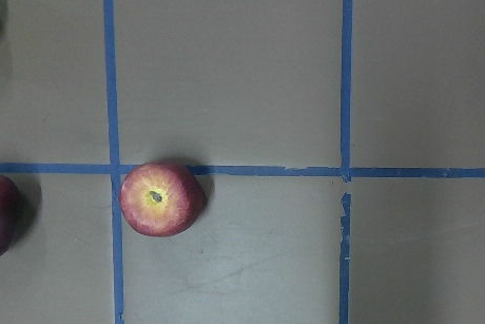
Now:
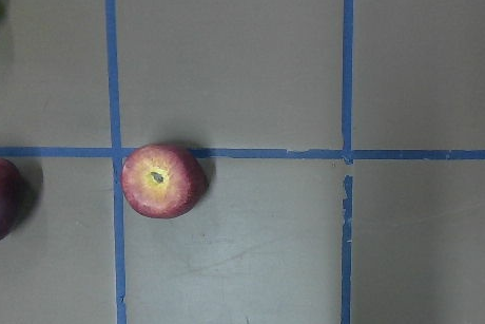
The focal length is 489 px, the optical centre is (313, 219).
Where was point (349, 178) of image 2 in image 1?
[347, 196]
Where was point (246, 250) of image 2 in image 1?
[244, 267]
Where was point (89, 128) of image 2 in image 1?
[87, 145]
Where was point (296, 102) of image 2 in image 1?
[295, 120]
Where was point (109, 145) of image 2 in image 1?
[107, 161]
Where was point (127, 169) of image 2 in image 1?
[125, 188]
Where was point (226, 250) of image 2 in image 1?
[224, 267]
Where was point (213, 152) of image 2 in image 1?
[212, 169]
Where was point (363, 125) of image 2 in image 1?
[361, 143]
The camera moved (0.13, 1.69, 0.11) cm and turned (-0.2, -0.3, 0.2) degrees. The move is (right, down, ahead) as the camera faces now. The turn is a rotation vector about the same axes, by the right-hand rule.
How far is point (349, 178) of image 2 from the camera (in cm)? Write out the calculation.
Same point in image 1: (347, 196)
Lens distortion: small
Without the rotation = (347, 196) rotated by (0.2, 0.3, -0.2) degrees = (349, 194)
Parallax in y = 194 - 178 = 16 px
Pixels from centre = 194 - 219 = -25 px
Depth = (focal length * move down - pixels from centre * move ahead) / parallax = (489 * 1.69 - (-25) * 0.11) / 16 = (826.41 - (-2.75)) / 16 = 829.16 / 16 = 51.8 cm
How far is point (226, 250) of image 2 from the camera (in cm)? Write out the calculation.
Same point in image 1: (224, 267)
Lens distortion: small
Without the rotation = (224, 267) rotated by (0.2, 0.3, -0.2) degrees = (227, 266)
Parallax in y = 266 - 250 = 16 px
Pixels from centre = 266 - 219 = 47 px
Depth = (focal length * move down - pixels from centre * move ahead) / parallax = (489 * 1.69 - 47 * 0.11) / 16 = (826.41 - 5.17) / 16 = 821.24 / 16 = 51.3 cm
